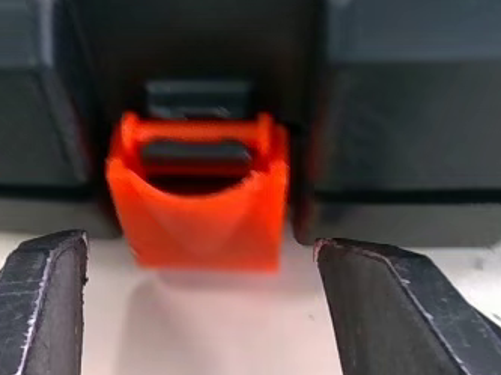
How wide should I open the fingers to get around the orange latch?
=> 26 mm
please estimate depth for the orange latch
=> 91 mm
